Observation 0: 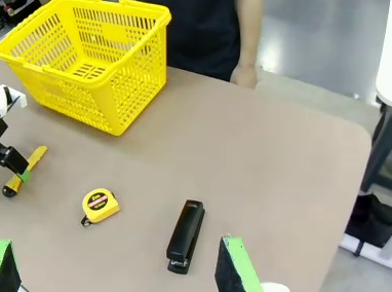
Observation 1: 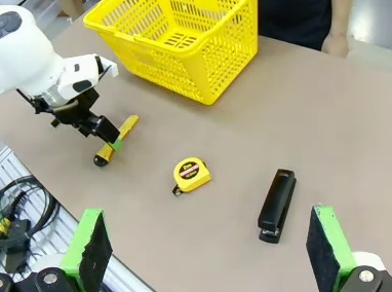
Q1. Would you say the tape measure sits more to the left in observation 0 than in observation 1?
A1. yes

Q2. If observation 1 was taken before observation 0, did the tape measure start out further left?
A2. no

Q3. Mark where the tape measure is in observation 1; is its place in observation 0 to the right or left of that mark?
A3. left

